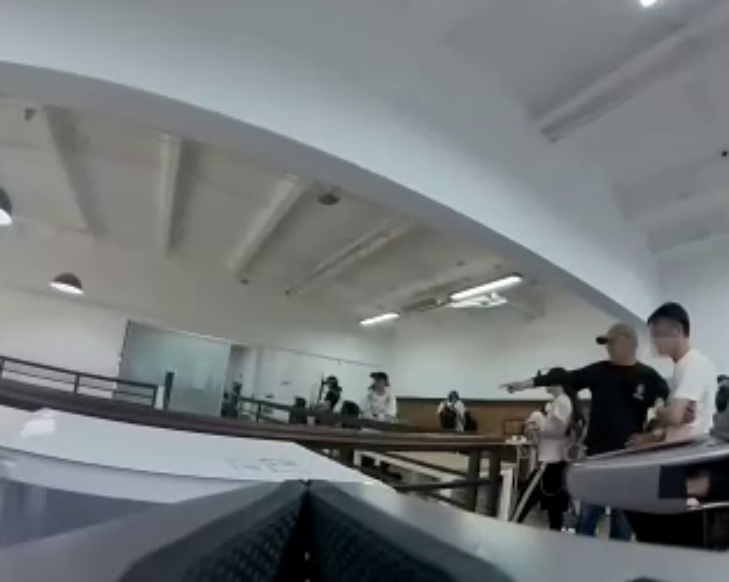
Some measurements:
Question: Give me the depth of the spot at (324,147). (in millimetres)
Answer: 1494 millimetres

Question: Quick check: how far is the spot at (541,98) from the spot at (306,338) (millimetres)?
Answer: 4167 millimetres

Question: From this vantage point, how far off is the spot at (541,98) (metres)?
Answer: 2.663 metres

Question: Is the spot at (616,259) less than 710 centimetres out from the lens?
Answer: yep

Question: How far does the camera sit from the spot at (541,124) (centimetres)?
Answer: 277.8 centimetres

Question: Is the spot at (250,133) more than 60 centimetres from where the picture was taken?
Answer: yep

